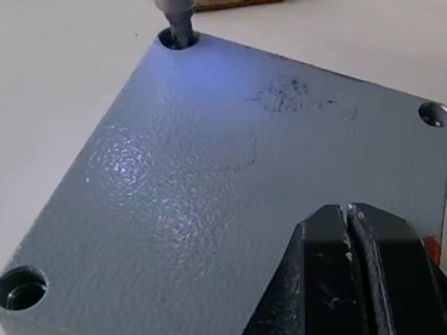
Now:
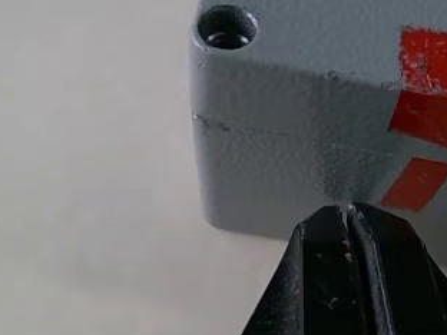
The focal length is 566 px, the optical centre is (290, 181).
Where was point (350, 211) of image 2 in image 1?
on the gripper
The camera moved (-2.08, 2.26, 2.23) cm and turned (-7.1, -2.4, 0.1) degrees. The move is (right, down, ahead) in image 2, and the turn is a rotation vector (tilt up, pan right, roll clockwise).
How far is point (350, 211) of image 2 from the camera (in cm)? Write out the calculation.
Match in image 1: it moves with the camera, so can't triangulate
Estimated depth ≈ 9.5 cm
